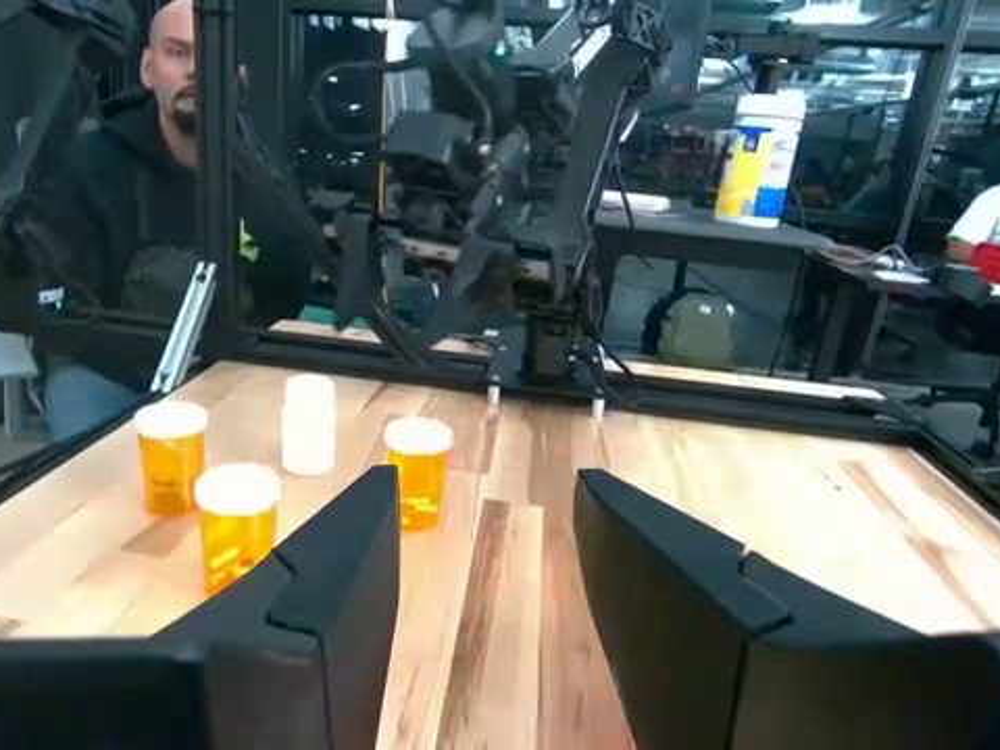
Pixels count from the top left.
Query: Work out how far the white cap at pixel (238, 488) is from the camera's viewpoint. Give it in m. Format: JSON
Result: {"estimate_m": 0.369}
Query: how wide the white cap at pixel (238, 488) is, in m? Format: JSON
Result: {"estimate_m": 0.045}
